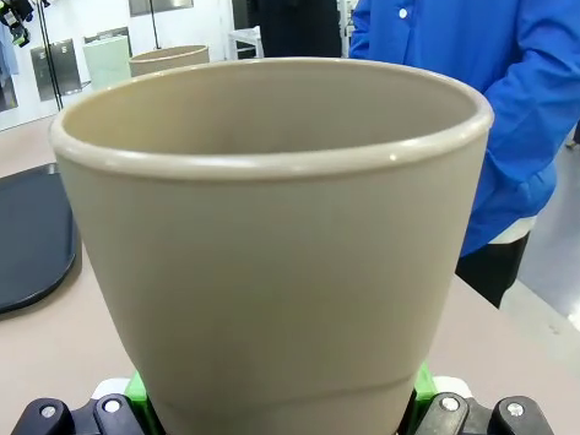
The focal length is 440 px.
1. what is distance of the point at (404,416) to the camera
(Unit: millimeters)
103 millimeters
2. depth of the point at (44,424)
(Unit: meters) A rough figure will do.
0.08 meters
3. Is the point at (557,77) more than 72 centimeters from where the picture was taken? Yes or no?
no
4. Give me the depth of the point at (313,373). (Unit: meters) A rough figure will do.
0.07 meters
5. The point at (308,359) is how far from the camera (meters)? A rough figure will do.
0.07 meters
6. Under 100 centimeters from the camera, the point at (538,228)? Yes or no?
no
